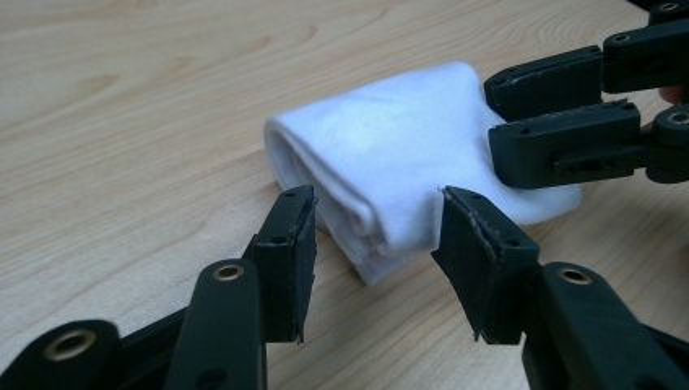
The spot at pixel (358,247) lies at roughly 10 cm from the camera.
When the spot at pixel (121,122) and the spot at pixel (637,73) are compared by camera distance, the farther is the spot at pixel (121,122).
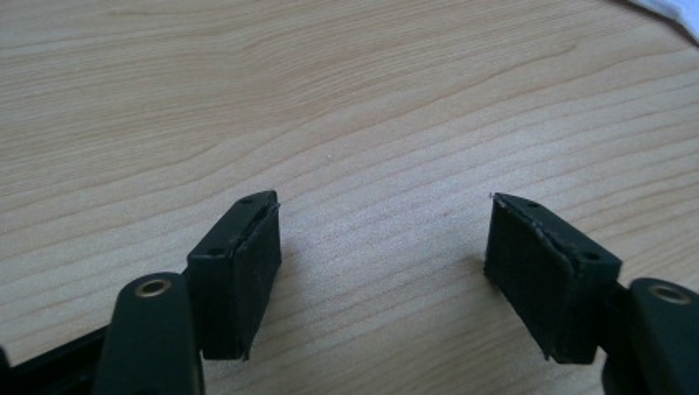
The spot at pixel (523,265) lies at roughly 8 cm from the camera.
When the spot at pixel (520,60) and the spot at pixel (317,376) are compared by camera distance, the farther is the spot at pixel (520,60).
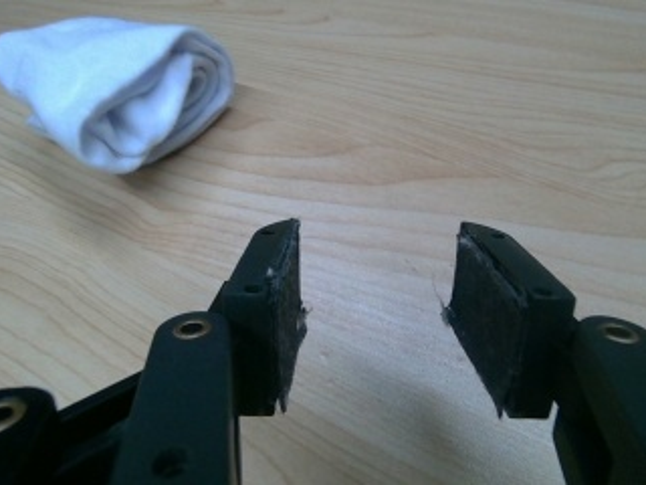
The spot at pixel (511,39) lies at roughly 23 cm from the camera.
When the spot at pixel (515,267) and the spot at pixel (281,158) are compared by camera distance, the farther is the spot at pixel (281,158).
